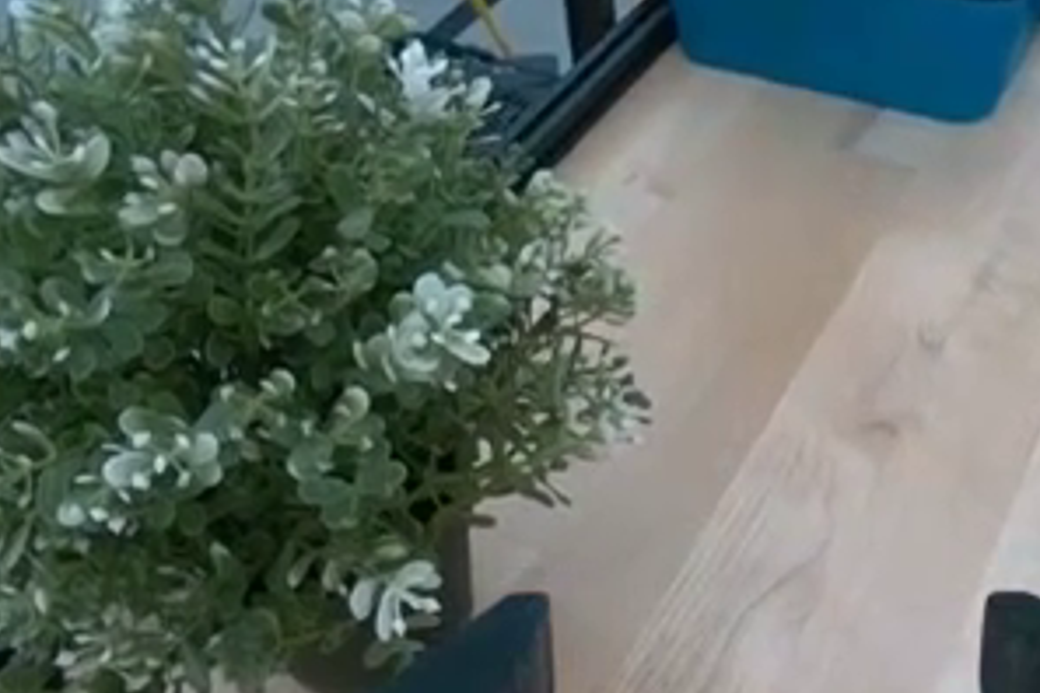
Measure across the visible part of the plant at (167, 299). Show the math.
Physical span ≈ 14.4 cm
Edges: (32, 1), (328, 651)
Span in pixels = √((328 − 32)² + (651 − 1)²) = 714 px
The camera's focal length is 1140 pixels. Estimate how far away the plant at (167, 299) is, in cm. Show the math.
Depth = focal length × physical span / span in pixels = 1140 × 14.4 / 714 = 23.0 cm
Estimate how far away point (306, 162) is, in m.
0.222
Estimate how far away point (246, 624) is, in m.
0.238
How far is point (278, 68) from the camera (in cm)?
21.6
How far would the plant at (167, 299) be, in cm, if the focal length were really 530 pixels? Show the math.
Depth = focal length × physical span / span in pixels = 530 × 14.4 / 714 = 10.7 cm
